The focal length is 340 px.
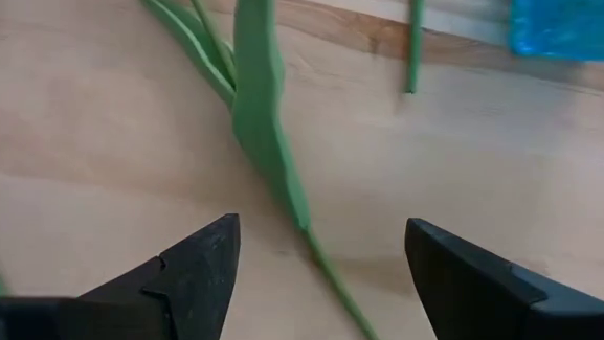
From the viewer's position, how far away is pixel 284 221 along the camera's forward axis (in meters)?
0.140

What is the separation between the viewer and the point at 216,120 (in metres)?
0.134

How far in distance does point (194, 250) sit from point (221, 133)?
0.217ft

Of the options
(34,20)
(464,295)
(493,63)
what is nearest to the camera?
(464,295)

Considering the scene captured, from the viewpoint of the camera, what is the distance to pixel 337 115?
0.140 metres

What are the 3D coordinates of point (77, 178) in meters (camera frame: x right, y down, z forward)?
(-0.087, 0.003, 0.128)

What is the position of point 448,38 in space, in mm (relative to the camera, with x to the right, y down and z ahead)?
(62, -56, 144)

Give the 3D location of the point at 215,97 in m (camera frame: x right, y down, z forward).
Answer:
(-0.034, -0.028, 0.133)

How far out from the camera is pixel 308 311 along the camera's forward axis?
144mm

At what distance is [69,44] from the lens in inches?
4.92

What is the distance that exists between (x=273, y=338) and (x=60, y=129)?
0.120m

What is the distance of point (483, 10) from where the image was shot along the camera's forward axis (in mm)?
145

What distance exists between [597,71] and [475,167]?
0.234 ft

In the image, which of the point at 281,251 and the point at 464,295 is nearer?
the point at 464,295

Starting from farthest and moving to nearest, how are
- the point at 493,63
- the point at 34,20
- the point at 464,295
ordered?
1. the point at 493,63
2. the point at 34,20
3. the point at 464,295

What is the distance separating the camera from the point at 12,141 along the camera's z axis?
12.5cm

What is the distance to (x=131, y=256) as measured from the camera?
5.25 inches

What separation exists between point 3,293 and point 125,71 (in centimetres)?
9.8

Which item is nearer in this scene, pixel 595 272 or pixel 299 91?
pixel 299 91

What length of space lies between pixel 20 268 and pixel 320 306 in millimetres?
121

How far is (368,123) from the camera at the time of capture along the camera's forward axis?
14.2 cm

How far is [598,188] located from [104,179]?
21.6 centimetres

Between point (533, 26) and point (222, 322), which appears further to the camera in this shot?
point (533, 26)
